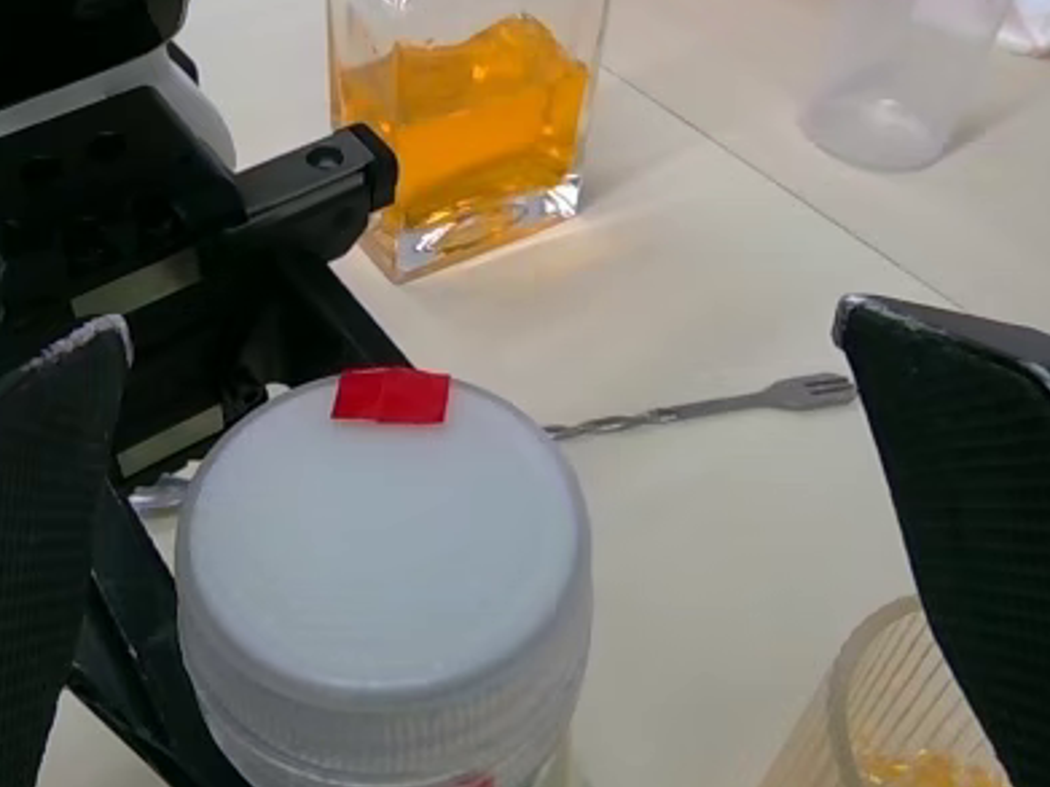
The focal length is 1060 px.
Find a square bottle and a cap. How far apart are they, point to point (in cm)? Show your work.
Square bottle: pixel (468, 114), depth ≈ 37.9 cm
Cap: pixel (388, 543), depth ≈ 9.0 cm
Gap across the image ≈ 8.3 cm
Depth gap = 37.9 − 9.0 = 28.9 cm
Distance = √(gap across the image² + depth gap²) = √(8.3² + 28.9²) = 30.1 cm
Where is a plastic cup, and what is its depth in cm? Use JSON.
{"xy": [898, 41], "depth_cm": 43.0}
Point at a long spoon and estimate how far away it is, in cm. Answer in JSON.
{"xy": [680, 412], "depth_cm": 35.8}
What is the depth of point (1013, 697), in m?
0.08
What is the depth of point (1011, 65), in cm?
53.0
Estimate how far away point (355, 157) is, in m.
0.16
